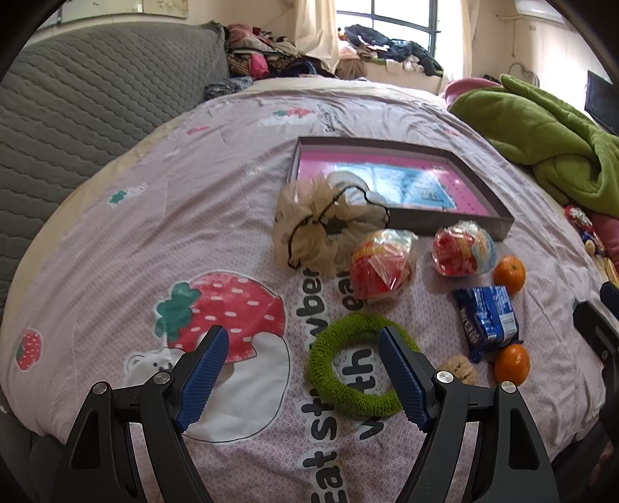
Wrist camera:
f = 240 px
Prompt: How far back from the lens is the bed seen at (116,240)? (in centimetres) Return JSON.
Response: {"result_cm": 24.4}

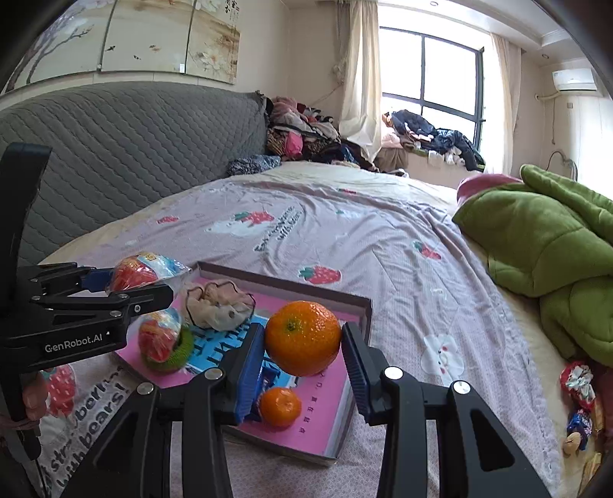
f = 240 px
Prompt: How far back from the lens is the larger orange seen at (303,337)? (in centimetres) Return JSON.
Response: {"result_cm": 10.8}

